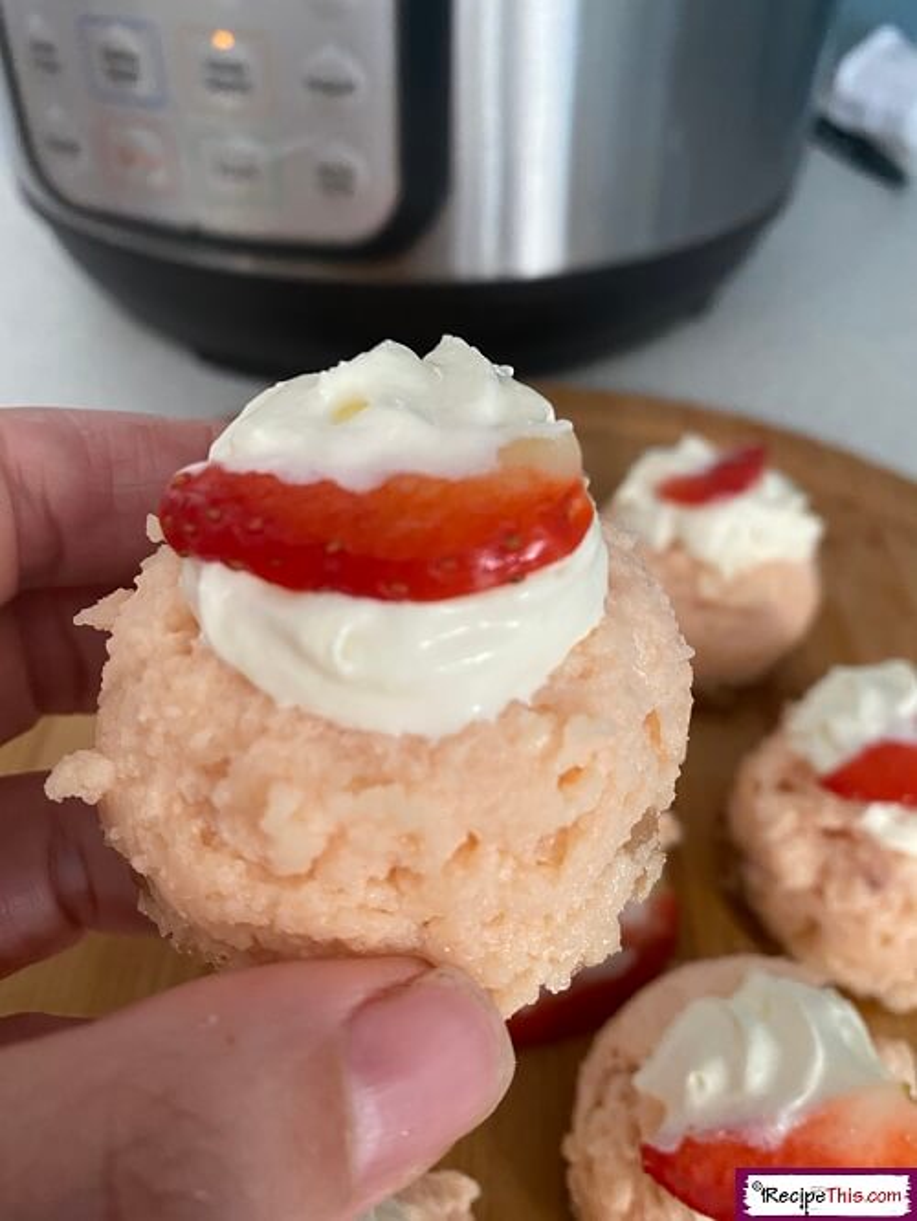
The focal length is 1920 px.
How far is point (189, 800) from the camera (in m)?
0.142
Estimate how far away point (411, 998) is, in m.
0.139
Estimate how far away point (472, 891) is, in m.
0.140
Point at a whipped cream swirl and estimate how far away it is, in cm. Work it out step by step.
Location: (395, 635)
Opposite edges: (384, 345), (406, 730)
Size in the image = sqrt((406 - 384)^2 + (730 - 345)^2) = 386 px
Physical size ≈ 2.8 cm
Depth = focal length * physical size / size in the image = 1920 * 2.8 / 386 = 13.9 cm
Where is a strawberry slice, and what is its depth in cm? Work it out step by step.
Location: (380, 528)
Opposite edges: (164, 528), (585, 528)
Size in the image = 585 - 164 = 421 px
Physical size ≈ 3.0 cm
Depth = focal length * physical size / size in the image = 1920 * 3.0 / 421 = 13.7 cm
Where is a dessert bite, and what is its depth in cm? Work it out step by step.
Location: (389, 686)
Opposite edges: (373, 351), (406, 950)
Size in the image = sqrt((406 - 373)^2 + (950 - 351)^2) = 600 px
Physical size ≈ 4.4 cm
Depth = focal length * physical size / size in the image = 1920 * 4.4 / 600 = 14.1 cm
